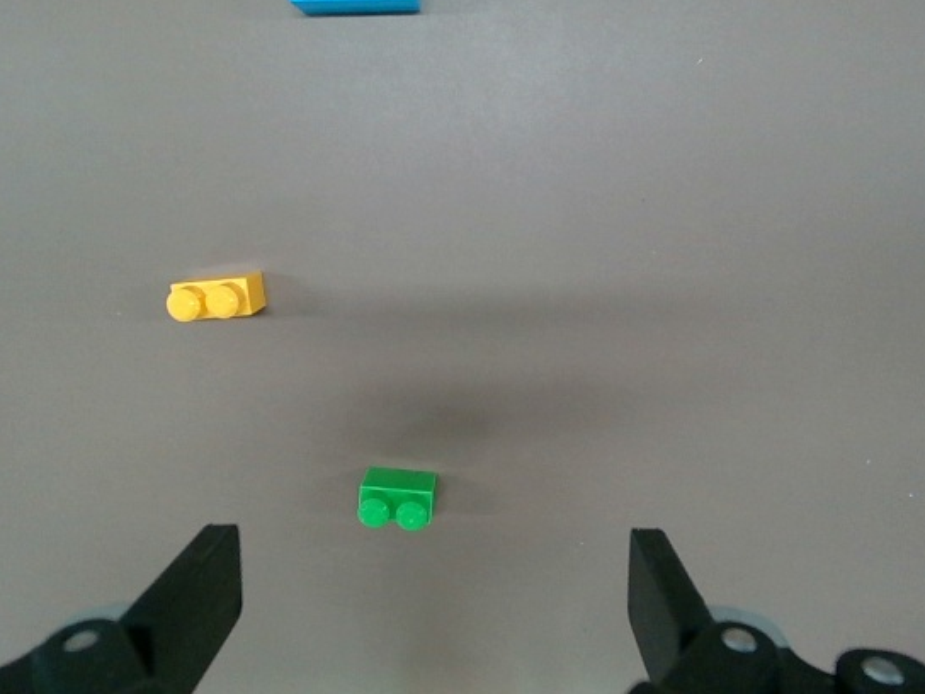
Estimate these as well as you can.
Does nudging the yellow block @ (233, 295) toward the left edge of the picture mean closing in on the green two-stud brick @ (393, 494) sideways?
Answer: no
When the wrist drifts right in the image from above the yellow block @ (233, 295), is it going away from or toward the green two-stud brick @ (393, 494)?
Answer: toward
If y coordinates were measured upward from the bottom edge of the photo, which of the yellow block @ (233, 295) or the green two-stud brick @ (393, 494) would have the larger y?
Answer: the yellow block
